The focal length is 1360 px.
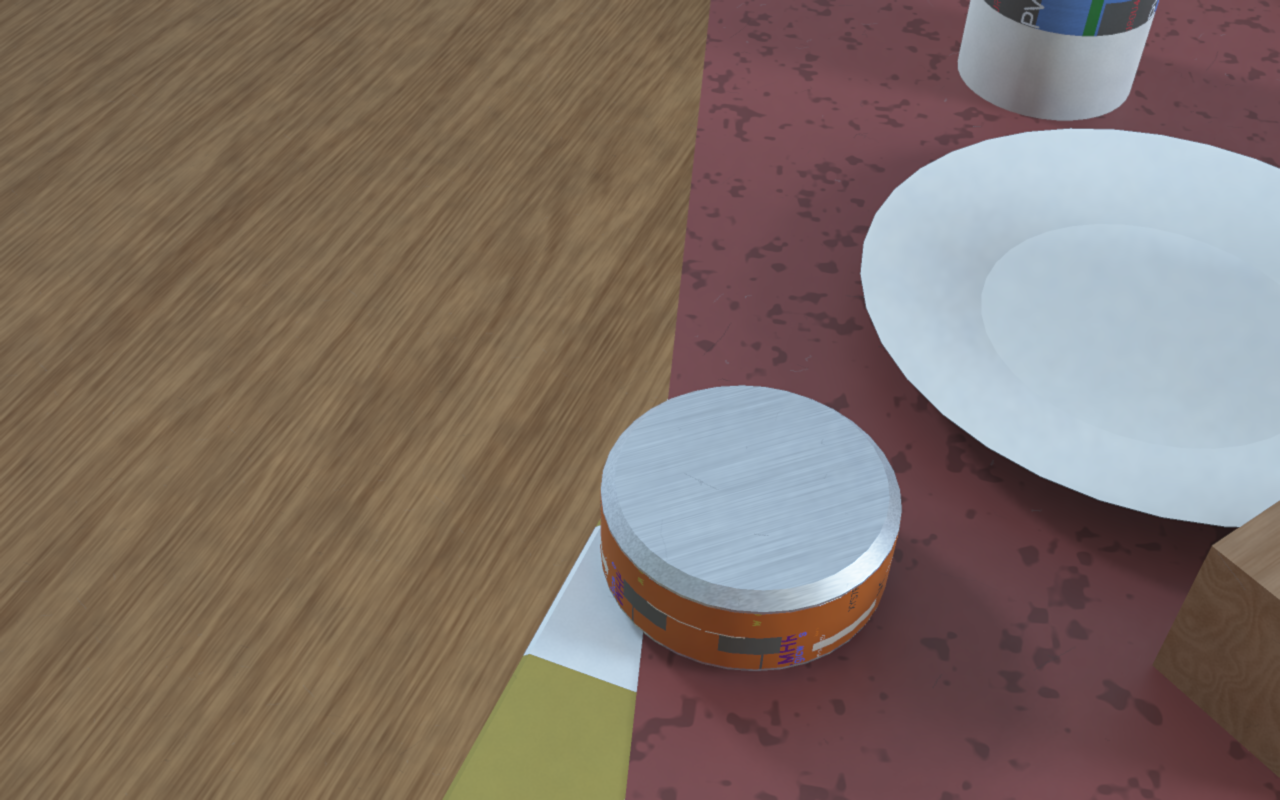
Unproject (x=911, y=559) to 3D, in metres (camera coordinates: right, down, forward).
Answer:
(0.082, 0.048, 0.409)

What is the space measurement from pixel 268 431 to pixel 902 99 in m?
1.175

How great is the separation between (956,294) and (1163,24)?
0.818ft

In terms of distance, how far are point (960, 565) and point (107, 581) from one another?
1.245 metres

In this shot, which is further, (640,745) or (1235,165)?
(1235,165)

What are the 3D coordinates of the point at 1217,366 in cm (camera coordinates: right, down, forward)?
(19.8, -1.2, 46.7)

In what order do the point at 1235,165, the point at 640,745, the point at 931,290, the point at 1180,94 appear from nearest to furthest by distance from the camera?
the point at 640,745 < the point at 931,290 < the point at 1235,165 < the point at 1180,94

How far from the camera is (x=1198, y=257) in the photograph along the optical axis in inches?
20.07

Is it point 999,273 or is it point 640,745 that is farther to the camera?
point 999,273

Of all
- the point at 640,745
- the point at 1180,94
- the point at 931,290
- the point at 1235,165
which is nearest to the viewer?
the point at 640,745

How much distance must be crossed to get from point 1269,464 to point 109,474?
1390 millimetres

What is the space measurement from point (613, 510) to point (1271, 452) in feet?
0.713

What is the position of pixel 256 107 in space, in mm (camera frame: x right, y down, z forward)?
(-593, -452, 2104)

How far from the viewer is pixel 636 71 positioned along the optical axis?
2.205 m

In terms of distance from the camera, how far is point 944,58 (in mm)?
616

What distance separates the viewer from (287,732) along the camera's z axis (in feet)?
4.349

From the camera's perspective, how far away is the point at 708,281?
1.638 ft

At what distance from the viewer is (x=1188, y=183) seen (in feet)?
1.738

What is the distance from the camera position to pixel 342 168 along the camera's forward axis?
6.545 feet

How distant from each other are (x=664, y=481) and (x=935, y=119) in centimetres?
27.2

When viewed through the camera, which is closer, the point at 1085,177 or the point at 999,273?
the point at 999,273

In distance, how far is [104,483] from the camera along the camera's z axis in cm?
154.9

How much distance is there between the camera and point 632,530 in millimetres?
369
